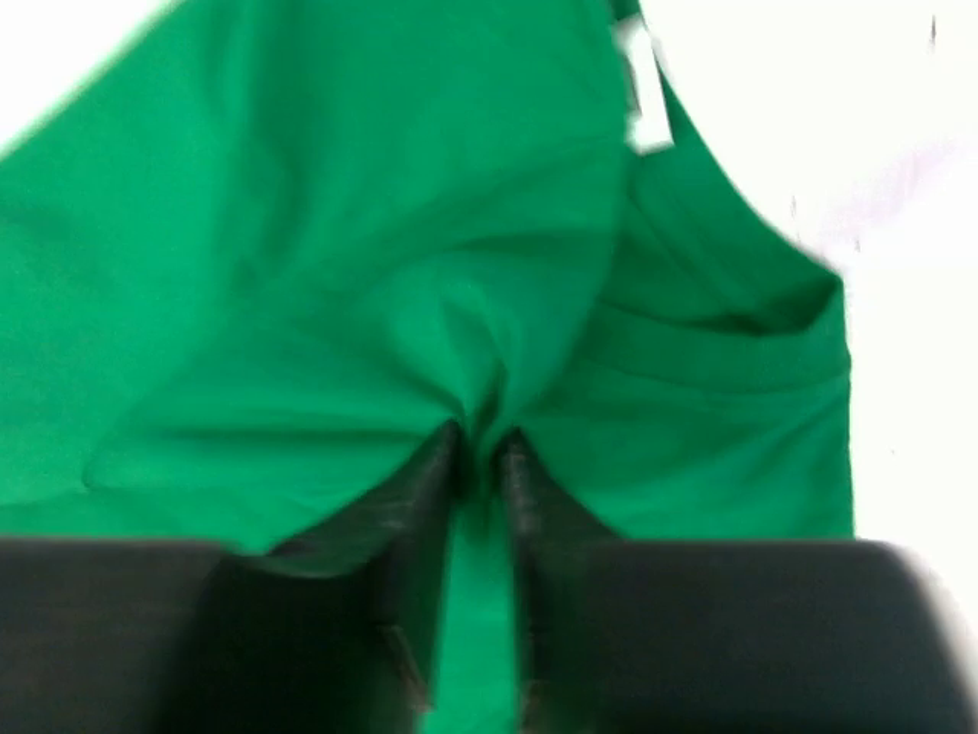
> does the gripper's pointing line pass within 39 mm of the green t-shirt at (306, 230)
no
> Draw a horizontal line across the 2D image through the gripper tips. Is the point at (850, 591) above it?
No.
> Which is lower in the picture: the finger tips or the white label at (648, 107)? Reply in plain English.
In the picture, the finger tips appear lower than the white label at (648, 107).
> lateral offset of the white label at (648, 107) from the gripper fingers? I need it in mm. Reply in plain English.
Should be 48 mm right.
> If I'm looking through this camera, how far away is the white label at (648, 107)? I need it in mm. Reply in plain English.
The camera is 175 mm from the white label at (648, 107).
